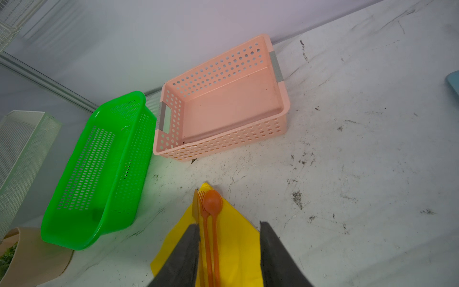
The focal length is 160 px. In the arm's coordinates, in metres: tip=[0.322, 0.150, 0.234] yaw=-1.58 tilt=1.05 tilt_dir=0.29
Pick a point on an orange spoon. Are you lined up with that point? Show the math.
Orange spoon: at (212, 202)
Spot straight below the gripper: (285, 233)
Error right in the picture ≈ -0.127 m
Error up in the picture ≈ 0.052 m
Picture right, in the arm's axes = (cos(yaw), sin(yaw)) = (cos(-1.58), sin(-1.58)) = (-0.009, -1.000)
Picture up, in the arm's axes = (-sin(yaw), cos(yaw)) = (1.000, -0.009)
Move = error right × picture right + error up × picture up = -0.127 × (-0.009, -1.000) + 0.052 × (1.000, -0.009) = (0.053, 0.127) m
Goal = tip + move = (0.322, 0.150) + (0.053, 0.127) = (0.375, 0.277) m
Distance to move = √(0.053² + 0.127²) = 0.138 m
Lined up (within 0.02 m)? 0.138 ≥ 0.02, so no
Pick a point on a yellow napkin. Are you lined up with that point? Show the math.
Yellow napkin: at (238, 237)
Spot straight below the gripper: (285, 233)
Error right in the picture ≈ -0.081 m
Error up in the picture ≈ -0.006 m
Picture right, in the arm's axes = (cos(yaw), sin(yaw)) = (cos(-1.58), sin(-1.58)) = (-0.009, -1.000)
Picture up, in the arm's axes = (-sin(yaw), cos(yaw)) = (1.000, -0.009)
Move = error right × picture right + error up × picture up = -0.081 × (-0.009, -1.000) + (-0.006) × (1.000, -0.009) = (-0.005, 0.081) m
Goal = tip + move = (0.322, 0.150) + (-0.005, 0.081) = (0.317, 0.231) m
Distance to move = √((-0.005)² + 0.081²) = 0.081 m
Lined up (within 0.02 m)? 0.081 ≥ 0.02, so no
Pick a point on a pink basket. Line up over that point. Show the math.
Pink basket: at (227, 101)
Spot straight below the gripper: (285, 233)
Error right in the picture ≈ -0.094 m
Error up in the picture ≈ 0.290 m
Picture right, in the arm's axes = (cos(yaw), sin(yaw)) = (cos(-1.58), sin(-1.58)) = (-0.009, -1.000)
Picture up, in the arm's axes = (-sin(yaw), cos(yaw)) = (1.000, -0.009)
Move = error right × picture right + error up × picture up = -0.094 × (-0.009, -1.000) + 0.290 × (1.000, -0.009) = (0.291, 0.091) m
Goal = tip + move = (0.322, 0.150) + (0.291, 0.091) = (0.613, 0.241) m
Distance to move = √(0.291² + 0.091²) = 0.305 m
Lined up to begin with (within 0.02 m)? 0.305 ≥ 0.02, so no
